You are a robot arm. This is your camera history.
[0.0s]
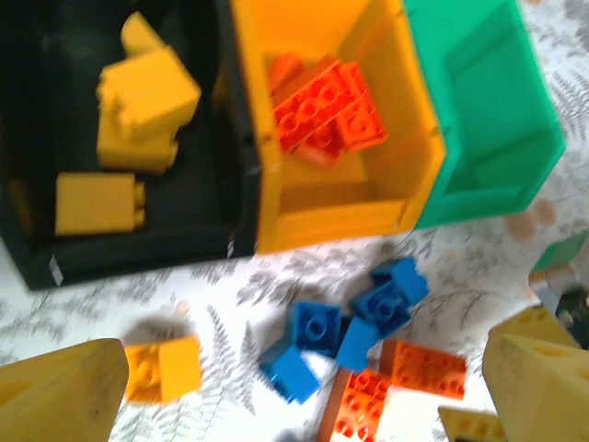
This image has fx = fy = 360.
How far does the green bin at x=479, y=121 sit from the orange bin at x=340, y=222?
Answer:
19.1 centimetres
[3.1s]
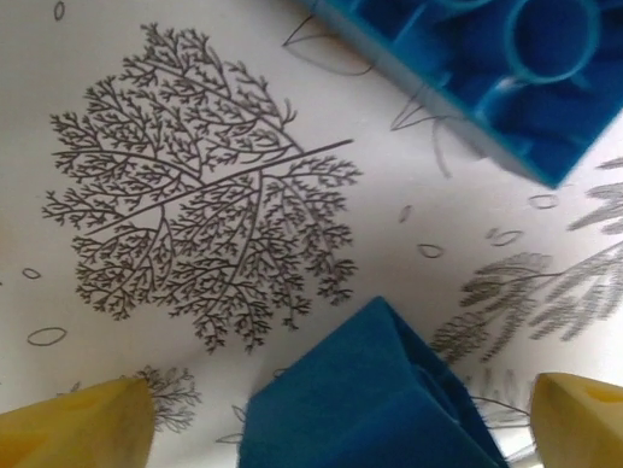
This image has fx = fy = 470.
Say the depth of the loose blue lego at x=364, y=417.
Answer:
7.2 centimetres
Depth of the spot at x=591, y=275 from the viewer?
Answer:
9.8 centimetres
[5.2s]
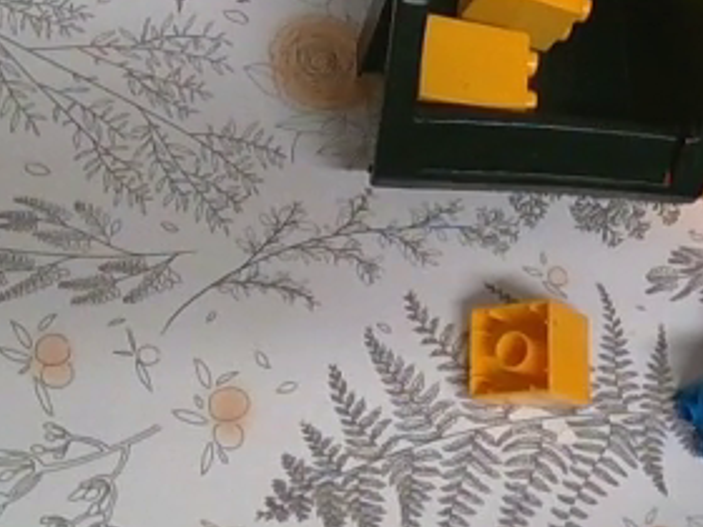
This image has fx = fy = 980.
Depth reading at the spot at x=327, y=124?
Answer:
35.7 centimetres
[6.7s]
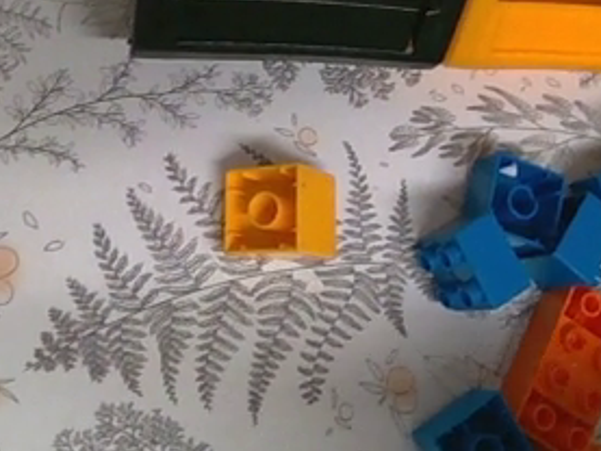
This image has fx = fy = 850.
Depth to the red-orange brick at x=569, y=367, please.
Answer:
33.7 centimetres
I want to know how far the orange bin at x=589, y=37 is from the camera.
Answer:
33.7 centimetres
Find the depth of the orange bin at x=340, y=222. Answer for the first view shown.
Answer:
23.6 centimetres
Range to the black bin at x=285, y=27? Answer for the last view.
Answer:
29.7 centimetres
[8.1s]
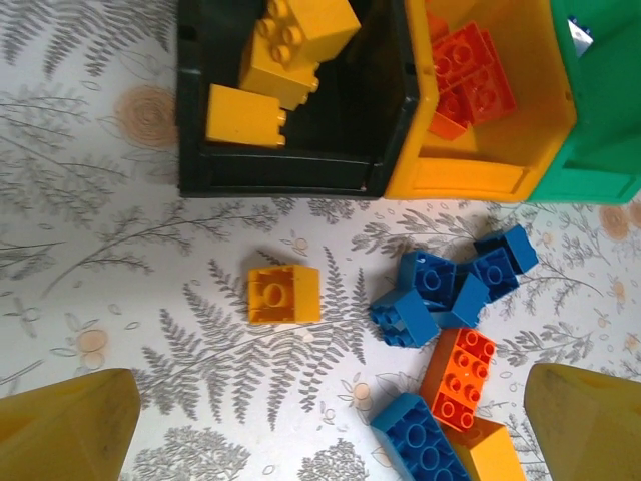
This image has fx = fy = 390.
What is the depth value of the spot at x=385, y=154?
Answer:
22.1 centimetres
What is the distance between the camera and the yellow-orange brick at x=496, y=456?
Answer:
23.5 centimetres
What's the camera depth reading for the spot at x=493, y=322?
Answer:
29.3 centimetres
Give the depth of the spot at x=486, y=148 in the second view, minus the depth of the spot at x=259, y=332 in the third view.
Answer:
-25.3 centimetres
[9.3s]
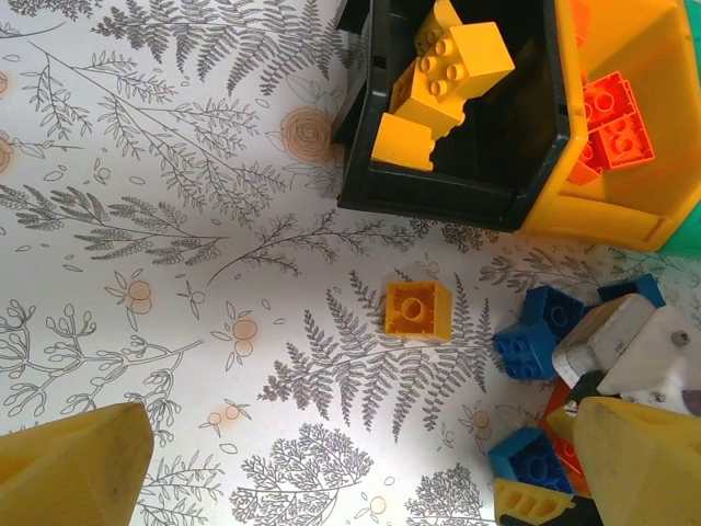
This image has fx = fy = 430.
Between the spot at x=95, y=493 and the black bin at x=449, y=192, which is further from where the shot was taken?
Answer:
the black bin at x=449, y=192
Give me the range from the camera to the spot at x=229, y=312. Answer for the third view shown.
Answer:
33.3 centimetres
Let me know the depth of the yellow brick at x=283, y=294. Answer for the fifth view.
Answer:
21.4 centimetres
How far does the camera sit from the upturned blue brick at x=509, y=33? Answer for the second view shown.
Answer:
6.2 centimetres
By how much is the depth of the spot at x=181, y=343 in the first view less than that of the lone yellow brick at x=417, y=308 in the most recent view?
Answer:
4.4 centimetres
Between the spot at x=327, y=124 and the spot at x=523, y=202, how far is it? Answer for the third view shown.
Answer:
7.8 centimetres
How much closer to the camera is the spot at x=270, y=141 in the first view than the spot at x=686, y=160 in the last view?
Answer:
9.6 centimetres
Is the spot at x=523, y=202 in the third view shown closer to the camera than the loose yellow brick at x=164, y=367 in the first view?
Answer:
no
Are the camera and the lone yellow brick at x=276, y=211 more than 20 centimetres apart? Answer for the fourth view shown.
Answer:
yes
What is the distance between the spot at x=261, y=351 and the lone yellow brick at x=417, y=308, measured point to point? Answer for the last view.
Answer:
9.2 centimetres
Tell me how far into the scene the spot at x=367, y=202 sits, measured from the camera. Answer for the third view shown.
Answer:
35.1 centimetres
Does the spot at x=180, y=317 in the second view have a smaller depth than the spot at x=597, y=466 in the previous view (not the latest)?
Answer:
no
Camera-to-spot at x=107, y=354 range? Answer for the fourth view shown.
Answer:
30.0 centimetres
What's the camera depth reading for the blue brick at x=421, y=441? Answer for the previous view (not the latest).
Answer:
22.8 centimetres
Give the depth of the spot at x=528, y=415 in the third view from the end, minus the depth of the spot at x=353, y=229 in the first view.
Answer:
8.5 centimetres
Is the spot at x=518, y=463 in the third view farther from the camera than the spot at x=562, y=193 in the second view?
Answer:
yes
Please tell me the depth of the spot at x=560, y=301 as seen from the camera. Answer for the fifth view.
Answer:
32.3 centimetres
